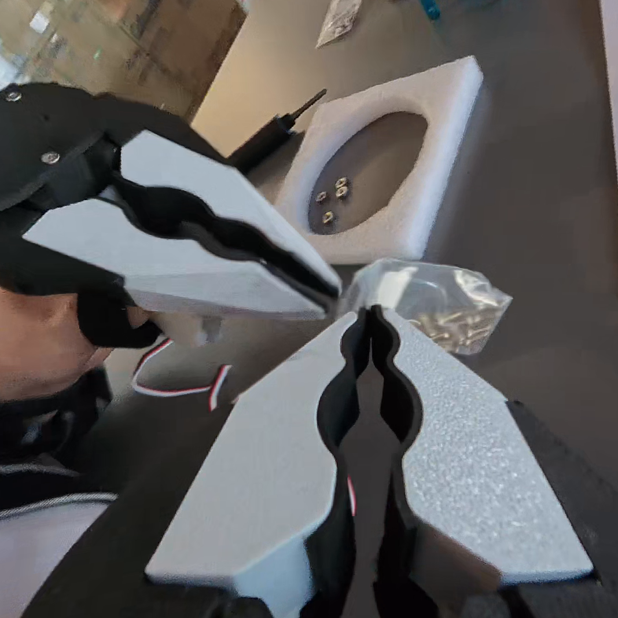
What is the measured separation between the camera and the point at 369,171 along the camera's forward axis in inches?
11.16

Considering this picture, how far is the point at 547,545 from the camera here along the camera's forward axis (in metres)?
0.060

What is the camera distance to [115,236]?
0.564 feet

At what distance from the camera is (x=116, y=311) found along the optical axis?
18.7 cm

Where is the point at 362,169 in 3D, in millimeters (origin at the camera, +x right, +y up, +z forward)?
(36, 82, 289)

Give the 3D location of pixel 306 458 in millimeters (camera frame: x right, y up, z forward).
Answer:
(1, -27, 81)

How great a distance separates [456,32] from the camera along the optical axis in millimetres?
289

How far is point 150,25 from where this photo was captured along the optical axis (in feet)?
8.955

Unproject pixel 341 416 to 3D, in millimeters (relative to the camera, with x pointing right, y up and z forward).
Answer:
(8, -25, 102)

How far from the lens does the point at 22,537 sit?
226 mm

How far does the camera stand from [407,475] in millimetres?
75

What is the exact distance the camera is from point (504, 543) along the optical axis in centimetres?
6.2
